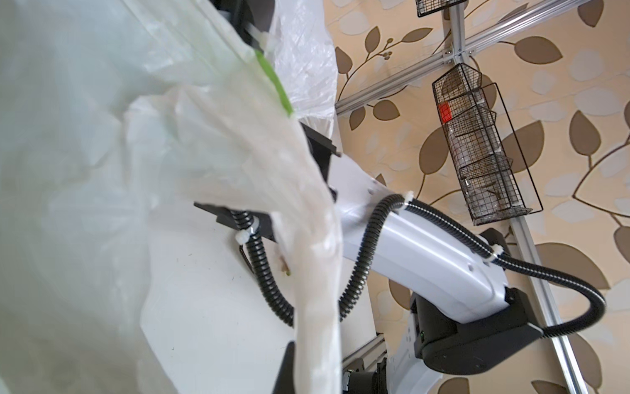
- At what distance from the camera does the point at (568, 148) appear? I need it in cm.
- 71.6 cm
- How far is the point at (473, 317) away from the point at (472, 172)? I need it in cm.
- 57.2 cm
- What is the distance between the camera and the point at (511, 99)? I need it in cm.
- 79.3 cm
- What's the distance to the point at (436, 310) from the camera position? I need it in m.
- 0.286 m
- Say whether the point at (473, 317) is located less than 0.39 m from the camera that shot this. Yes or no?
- yes
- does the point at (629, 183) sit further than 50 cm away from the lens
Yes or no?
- yes
